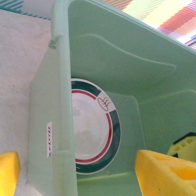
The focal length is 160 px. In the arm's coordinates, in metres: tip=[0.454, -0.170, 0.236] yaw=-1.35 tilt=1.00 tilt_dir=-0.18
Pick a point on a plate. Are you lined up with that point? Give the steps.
Plate: at (94, 127)
Where the gripper would land, going straight down: (10, 168)
Gap right in the picture: about 0.140 m
Gap up in the picture: about 0.074 m
Picture right, in the arm's axes = (cos(yaw), sin(yaw)) = (cos(-1.35), sin(-1.35)) = (0.219, -0.976)
Picture up, in the arm's axes = (-sin(yaw), cos(yaw)) = (0.976, 0.219)
Move = gap right * picture right + gap up * picture up = 0.140 * (0.219, -0.976) + 0.074 * (0.976, 0.219) = (0.103, -0.120) m
Target = tip + move = (0.454, -0.170) + (0.103, -0.120) = (0.557, -0.290) m
Length of the move = sqrt(0.103^2 + (-0.120)^2) = 0.158 m
Lined up (within 0.02 m)? 0.158 >= 0.02, so no
